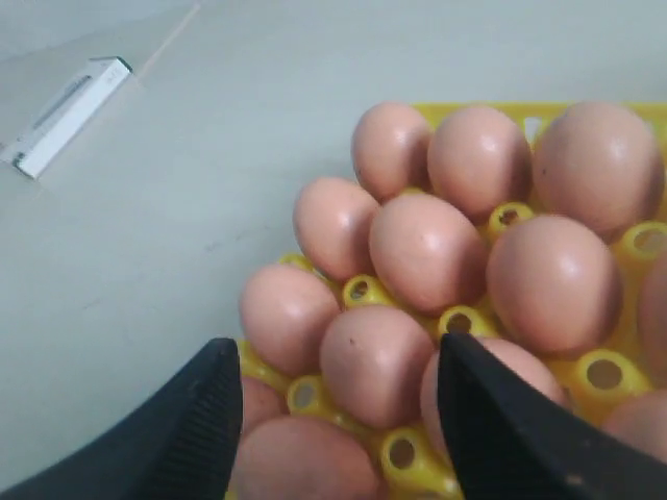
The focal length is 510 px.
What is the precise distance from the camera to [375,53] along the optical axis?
42.3cm

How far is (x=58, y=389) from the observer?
1.217 ft

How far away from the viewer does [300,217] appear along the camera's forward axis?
9.06 inches

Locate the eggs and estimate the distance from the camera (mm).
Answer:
[427, 251], 188 mm

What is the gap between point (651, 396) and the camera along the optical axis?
0.126 meters

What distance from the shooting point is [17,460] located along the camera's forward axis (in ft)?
1.139

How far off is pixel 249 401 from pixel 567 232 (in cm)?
13.1

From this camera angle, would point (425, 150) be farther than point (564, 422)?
Yes

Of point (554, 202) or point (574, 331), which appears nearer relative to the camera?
point (574, 331)

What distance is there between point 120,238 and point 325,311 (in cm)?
30.7

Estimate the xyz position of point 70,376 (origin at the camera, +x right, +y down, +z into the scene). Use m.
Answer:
(-0.188, 0.105, 0.373)

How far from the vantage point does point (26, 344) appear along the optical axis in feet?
1.411

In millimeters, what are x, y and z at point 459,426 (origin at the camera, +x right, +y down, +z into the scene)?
(26, 39, 104)

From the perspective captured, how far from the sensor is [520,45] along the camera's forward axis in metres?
0.339

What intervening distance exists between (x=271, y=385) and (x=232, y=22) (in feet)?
1.749

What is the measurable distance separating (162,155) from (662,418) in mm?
479

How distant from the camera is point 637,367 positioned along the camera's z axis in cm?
15.4

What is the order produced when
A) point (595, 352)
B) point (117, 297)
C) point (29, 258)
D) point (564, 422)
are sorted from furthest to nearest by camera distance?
point (29, 258), point (117, 297), point (595, 352), point (564, 422)

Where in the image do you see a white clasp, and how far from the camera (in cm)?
(68, 116), 68.3 cm
